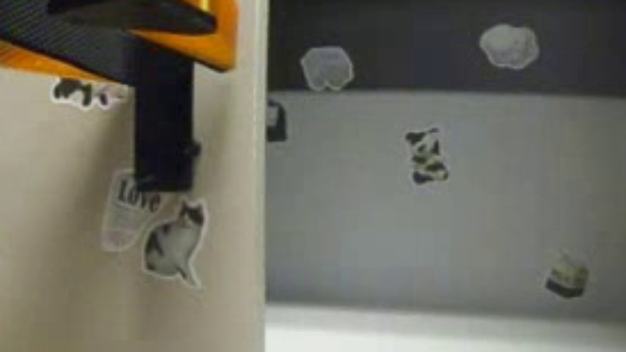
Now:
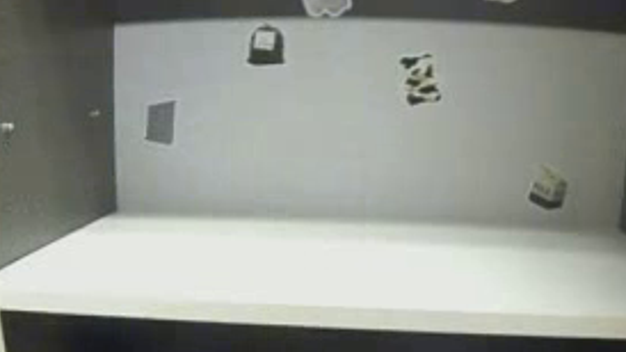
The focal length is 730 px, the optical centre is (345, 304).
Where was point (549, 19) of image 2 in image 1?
[564, 86]
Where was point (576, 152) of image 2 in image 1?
[598, 233]
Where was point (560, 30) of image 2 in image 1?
[577, 98]
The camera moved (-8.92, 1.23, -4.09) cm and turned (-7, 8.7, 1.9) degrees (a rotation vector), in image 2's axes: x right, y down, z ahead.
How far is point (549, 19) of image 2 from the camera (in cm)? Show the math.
Same point in image 1: (564, 86)
Lens distortion: too large to triangulate
Depth: about 57.2 cm
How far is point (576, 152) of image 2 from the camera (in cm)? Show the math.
Same point in image 1: (598, 233)
Lens distortion: too large to triangulate
Depth: about 61.2 cm
